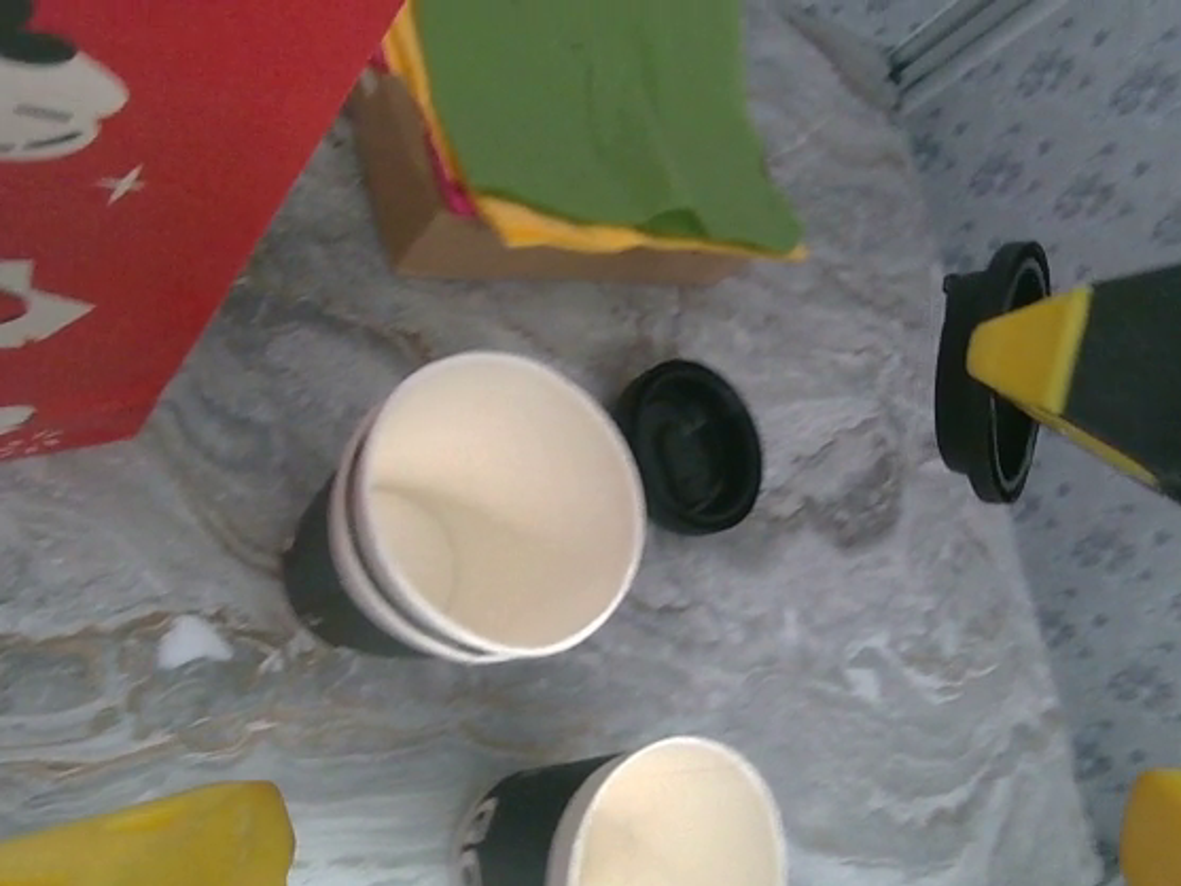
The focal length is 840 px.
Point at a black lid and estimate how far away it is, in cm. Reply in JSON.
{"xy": [690, 433], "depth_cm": 44.3}
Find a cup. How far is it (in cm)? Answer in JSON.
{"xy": [632, 867], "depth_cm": 32.4}
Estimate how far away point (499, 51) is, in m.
0.369
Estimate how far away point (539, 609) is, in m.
0.257
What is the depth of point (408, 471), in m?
0.291
